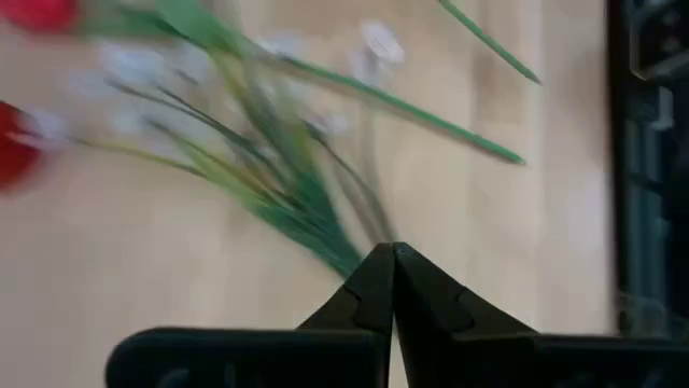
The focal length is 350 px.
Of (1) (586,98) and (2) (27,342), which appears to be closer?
(2) (27,342)

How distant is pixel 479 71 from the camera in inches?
9.08

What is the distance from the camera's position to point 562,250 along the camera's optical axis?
0.22 meters

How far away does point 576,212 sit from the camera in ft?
0.73

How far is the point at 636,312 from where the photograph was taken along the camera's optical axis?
212mm

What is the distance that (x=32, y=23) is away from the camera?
0.20 meters

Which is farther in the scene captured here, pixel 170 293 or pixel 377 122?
pixel 377 122

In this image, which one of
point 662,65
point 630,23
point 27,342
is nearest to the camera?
point 27,342

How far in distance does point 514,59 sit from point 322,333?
0.821 feet

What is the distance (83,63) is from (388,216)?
209 mm

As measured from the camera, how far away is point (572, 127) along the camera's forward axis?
23.0 centimetres

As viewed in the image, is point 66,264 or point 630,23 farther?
point 630,23

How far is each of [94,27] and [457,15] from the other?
9.16 inches

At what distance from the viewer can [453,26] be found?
234 mm

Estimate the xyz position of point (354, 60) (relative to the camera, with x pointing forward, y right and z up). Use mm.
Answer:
(225, 5, 88)

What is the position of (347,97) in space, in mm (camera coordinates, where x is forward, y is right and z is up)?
(221, 0, 63)

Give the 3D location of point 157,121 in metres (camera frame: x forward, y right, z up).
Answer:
(0.209, -0.115, 0.046)

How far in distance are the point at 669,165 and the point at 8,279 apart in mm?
399

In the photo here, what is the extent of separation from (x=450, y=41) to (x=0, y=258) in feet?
0.98

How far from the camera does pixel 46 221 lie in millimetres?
195

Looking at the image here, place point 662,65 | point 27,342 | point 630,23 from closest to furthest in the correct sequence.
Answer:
point 27,342, point 662,65, point 630,23

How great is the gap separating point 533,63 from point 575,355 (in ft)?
0.82

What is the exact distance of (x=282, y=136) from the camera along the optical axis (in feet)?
0.70
